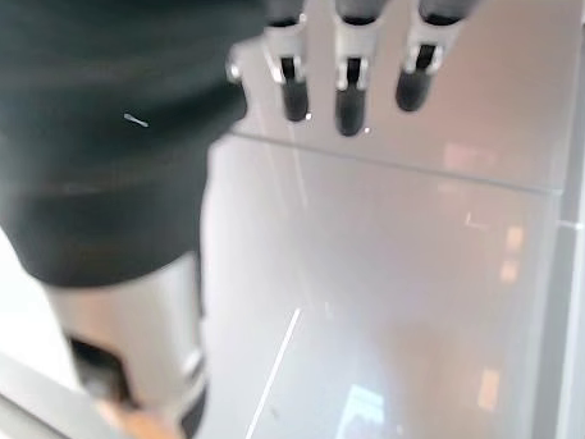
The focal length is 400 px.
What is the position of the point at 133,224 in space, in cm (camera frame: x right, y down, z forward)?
(-2.6, 0.1, 6.6)

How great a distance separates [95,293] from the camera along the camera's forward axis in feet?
0.23

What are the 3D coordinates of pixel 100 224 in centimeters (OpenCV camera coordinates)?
(-3.0, 0.1, 6.4)

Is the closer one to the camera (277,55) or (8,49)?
(8,49)

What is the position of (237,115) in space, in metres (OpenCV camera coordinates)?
(-0.010, -0.018, 0.072)

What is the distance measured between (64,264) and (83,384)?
28 millimetres

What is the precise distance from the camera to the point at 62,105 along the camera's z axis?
0.05m

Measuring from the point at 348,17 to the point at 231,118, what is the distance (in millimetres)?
107

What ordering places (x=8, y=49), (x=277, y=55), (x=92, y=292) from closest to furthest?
(x=8, y=49) < (x=92, y=292) < (x=277, y=55)

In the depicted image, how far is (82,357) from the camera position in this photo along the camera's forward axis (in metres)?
0.07

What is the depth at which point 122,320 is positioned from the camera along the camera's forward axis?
72mm

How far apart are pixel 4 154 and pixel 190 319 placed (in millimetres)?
43

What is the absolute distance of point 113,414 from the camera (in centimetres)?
8.3

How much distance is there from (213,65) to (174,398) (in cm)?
6.6

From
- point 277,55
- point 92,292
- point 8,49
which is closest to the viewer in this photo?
point 8,49

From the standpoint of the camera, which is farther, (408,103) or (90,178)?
(408,103)

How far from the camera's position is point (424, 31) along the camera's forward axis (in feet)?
0.48

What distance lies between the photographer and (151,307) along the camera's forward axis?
7.3 centimetres

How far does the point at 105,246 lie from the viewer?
0.216 feet

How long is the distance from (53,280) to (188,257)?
22mm

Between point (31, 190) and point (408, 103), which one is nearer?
point (31, 190)

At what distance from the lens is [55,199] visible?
0.198 feet
